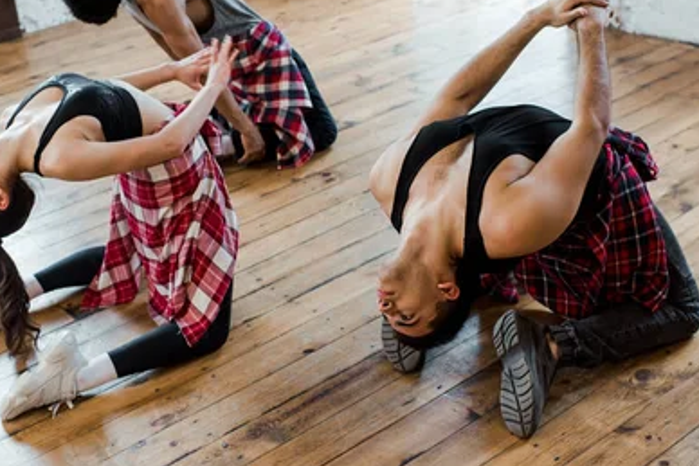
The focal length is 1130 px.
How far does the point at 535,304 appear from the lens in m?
3.05

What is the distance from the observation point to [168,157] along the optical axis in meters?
2.72

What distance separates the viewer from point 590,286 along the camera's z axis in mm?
2733

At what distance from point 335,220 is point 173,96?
1497 mm

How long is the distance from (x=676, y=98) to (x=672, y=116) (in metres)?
0.18

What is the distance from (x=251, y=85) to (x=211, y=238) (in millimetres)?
1242

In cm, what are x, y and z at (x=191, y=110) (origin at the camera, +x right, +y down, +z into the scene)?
(-39, -30, 276)

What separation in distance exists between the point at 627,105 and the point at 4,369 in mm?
2454

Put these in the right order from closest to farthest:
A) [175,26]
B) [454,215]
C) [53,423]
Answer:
[454,215] < [53,423] < [175,26]

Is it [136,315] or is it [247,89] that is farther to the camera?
[247,89]

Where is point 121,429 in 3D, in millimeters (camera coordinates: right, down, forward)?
(-555, 478, 2729)

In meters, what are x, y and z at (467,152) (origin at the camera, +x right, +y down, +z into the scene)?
(0.26, -0.18, 2.47)

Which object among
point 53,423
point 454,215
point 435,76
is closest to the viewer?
point 454,215

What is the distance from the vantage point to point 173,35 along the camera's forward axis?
12.3 ft

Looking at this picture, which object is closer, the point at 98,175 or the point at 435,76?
the point at 98,175

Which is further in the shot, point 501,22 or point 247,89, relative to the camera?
point 501,22

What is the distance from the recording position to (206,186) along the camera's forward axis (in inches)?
118

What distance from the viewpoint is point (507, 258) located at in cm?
235

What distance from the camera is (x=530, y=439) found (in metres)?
2.55

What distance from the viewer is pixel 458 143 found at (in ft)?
8.24

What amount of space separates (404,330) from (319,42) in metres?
3.17

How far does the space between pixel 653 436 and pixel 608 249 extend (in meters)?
0.43

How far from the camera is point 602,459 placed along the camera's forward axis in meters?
2.46
